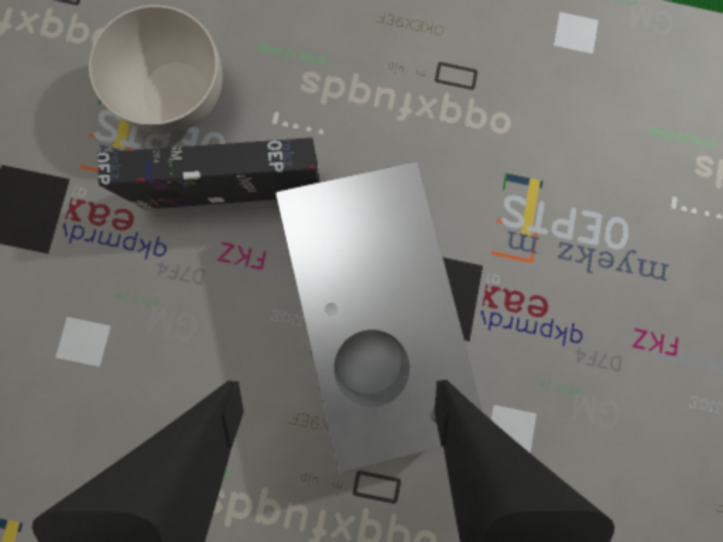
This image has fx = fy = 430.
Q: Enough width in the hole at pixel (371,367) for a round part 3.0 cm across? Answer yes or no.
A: Yes.
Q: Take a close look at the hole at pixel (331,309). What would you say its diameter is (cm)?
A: 0.8 cm.
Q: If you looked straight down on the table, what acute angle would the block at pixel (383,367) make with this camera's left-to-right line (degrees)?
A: 77 degrees.
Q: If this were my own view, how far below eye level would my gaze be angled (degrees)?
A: 84 degrees.
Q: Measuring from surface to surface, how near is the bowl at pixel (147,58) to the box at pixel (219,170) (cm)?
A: 2.4 cm.
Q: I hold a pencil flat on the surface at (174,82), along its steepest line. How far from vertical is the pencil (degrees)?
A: 90 degrees.
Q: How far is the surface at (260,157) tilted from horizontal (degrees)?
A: 0 degrees.
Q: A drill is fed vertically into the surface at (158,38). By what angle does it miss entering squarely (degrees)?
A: 59 degrees.
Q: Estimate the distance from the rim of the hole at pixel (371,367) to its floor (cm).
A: 4.5 cm.
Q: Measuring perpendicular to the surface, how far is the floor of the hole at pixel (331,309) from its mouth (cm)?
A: 0.5 cm.
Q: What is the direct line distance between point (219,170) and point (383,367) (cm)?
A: 17.4 cm.
